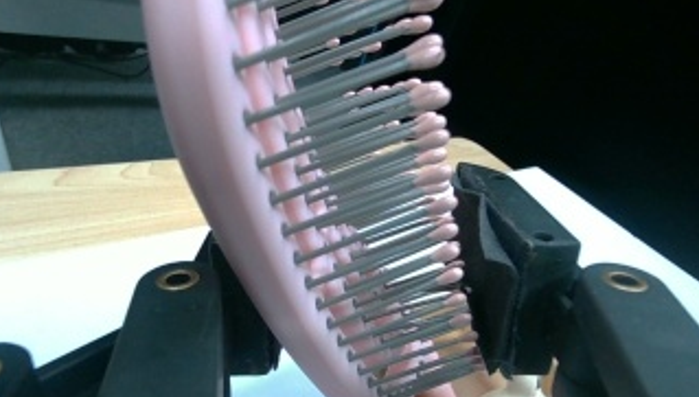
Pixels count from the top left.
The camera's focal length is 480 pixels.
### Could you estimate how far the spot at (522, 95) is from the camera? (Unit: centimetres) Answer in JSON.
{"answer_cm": 115.6}

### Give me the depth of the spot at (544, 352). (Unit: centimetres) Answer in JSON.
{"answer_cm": 8.7}

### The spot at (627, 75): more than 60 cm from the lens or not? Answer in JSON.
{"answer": true}

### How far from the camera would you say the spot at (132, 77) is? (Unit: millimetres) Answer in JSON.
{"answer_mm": 1813}

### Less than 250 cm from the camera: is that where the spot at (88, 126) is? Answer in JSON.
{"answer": true}

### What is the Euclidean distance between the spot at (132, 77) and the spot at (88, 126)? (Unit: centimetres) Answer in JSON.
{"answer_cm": 41.8}

